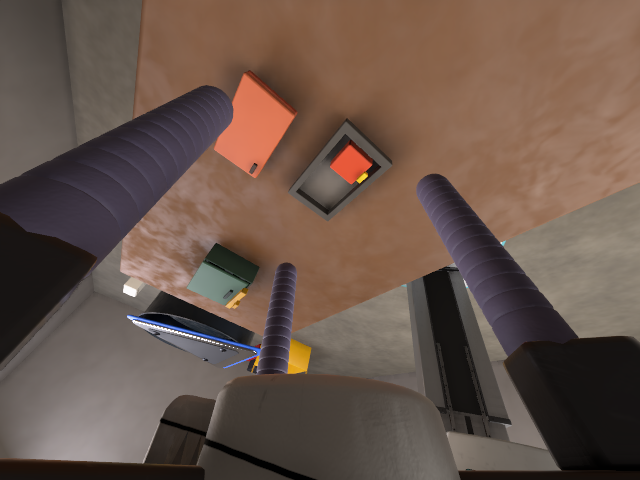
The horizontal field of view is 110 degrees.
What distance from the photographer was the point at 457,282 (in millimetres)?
1078

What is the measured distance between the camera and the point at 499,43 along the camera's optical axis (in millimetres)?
188

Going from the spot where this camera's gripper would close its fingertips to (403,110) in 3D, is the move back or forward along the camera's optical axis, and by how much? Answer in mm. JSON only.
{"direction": "forward", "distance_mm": 95}

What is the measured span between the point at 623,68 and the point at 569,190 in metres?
0.12

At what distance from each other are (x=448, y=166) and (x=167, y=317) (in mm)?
1716

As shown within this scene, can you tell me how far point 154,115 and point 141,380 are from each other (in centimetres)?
392.7

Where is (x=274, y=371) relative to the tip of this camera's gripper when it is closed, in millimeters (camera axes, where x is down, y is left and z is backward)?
(94, 20, 20)

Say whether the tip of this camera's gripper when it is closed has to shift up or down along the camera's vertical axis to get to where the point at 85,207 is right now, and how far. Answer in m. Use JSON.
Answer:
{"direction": "down", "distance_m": 0.020}

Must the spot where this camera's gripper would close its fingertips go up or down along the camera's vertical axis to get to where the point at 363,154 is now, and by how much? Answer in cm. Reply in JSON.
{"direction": "up", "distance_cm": 7.1}

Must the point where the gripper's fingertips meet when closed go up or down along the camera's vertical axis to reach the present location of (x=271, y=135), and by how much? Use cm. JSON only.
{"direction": "up", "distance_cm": 9.2}

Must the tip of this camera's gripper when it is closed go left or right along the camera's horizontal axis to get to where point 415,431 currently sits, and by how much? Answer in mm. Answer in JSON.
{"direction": "right", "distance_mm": 19}

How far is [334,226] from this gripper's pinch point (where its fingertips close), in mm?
224

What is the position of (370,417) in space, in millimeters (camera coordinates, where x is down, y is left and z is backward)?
(28, -8, -36)

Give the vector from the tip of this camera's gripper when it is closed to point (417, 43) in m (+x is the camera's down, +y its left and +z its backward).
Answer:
(-0.146, -0.088, -0.058)

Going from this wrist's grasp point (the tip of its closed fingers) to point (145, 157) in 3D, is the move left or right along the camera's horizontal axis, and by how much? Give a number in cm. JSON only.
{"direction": "left", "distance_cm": 3.6}

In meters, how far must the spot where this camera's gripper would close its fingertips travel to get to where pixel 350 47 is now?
0.17

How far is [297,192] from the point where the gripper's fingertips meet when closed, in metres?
0.18

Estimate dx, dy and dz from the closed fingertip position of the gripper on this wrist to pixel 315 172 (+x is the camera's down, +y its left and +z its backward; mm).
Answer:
(-62, 2, -155)

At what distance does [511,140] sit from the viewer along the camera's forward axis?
23.5 cm

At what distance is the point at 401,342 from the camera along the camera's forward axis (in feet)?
7.88
